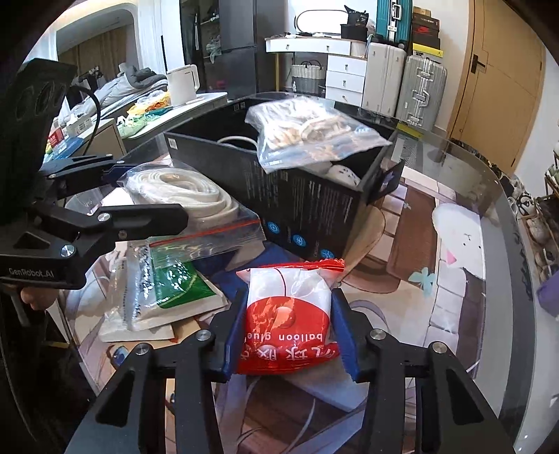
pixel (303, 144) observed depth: 10.9 cm
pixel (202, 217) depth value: 12.1 cm
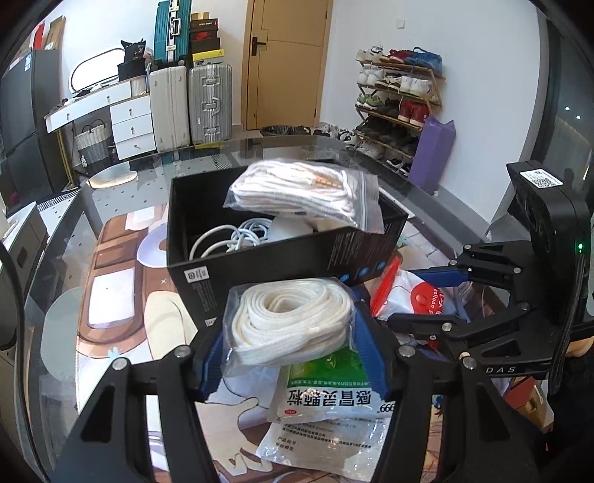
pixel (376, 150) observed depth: 167.5 cm
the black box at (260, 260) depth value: 13.0 cm
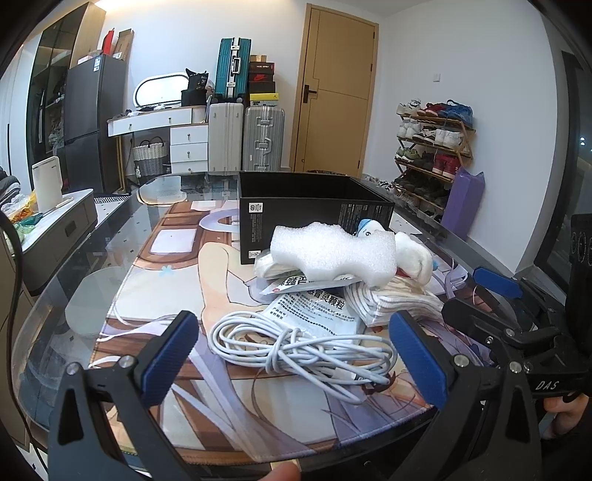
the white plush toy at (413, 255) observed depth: 18.4 cm
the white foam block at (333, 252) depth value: 15.5 cm
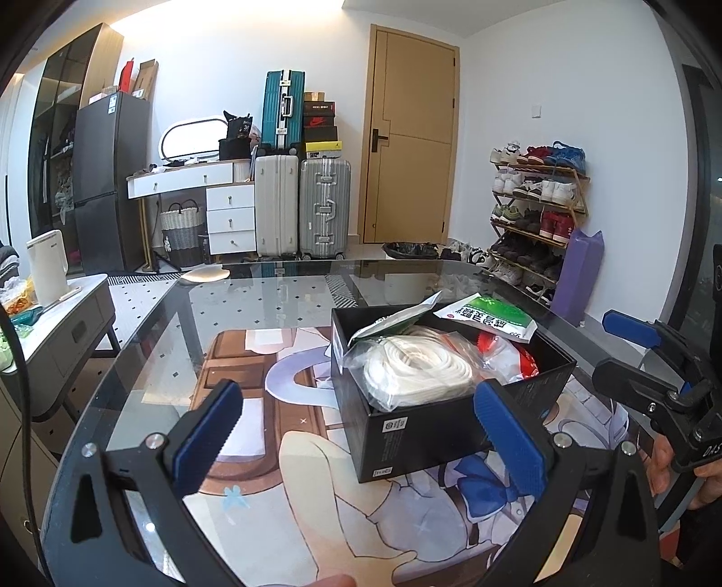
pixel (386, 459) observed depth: 14.8 cm
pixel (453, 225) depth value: 258.9 cm
